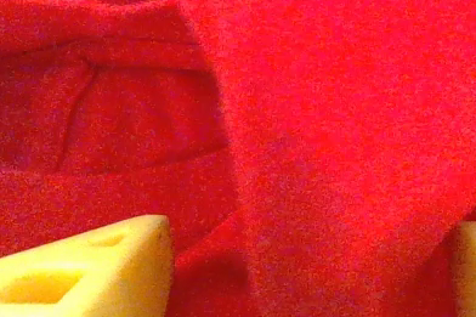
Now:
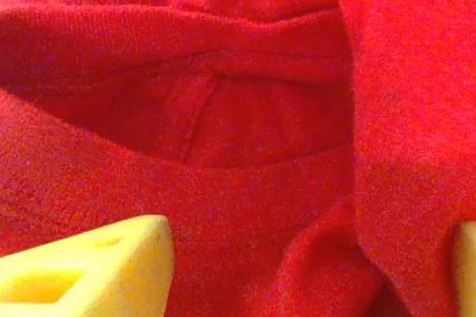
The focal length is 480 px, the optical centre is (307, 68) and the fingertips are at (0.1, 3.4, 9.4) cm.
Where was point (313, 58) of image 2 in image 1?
[191, 43]
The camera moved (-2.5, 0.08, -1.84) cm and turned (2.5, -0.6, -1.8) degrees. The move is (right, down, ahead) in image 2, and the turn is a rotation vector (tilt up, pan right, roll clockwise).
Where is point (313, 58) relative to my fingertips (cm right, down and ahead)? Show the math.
Same point in image 1: (191, 43)
Lens distortion: small
Without the rotation = (191, 43) rotated by (-2.5, 0.6, 1.8) degrees = (197, 60)
Disparity in x = 197 - 313 = -116 px
Pixels from centre = 197 - 307 = -110 px
Depth = (focal length * move right - pixels from centre * move ahead) / disparity = (480 * (-2.5) - (-110) * (-1.84)) / (-116) = (-1200 - 202.4) / (-116) = -1402.4 / (-116) = 12.1 cm
Right of the camera = (x - centre x) * depth / focal length = (313 - 307) * 12.1 / 480 = 0.2 cm
Down from the camera = (y - centre y) * depth / focal length = (58 - 68) * 12.1 / 480 = -0.3 cm
From the fingertips = (right, down, depth) - fingertips = (0.2, -0.3, 12.1) - (0.1, 3.4, 9.4) = (0.1, -3.7, 2.7) cm
Between the fingers? no
